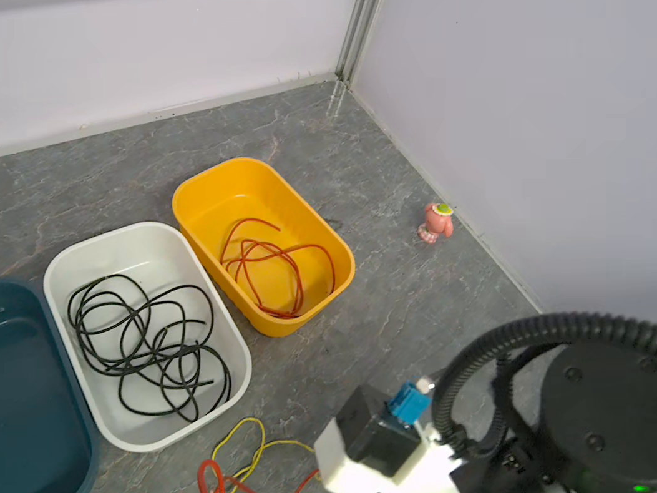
Q1. Hey, quick question: would the yellow bin at (238, 190) be too wide for the gripper if the fingers open to 100 millimeters?
A1. yes

Q2. How do I get the yellow bin at (238, 190) to the location of the white bin at (146, 252)? Answer in camera directions: left/right, up/down, forward/back. I need it in millimeters.
A2. 107 to the left, 96 down, 94 back

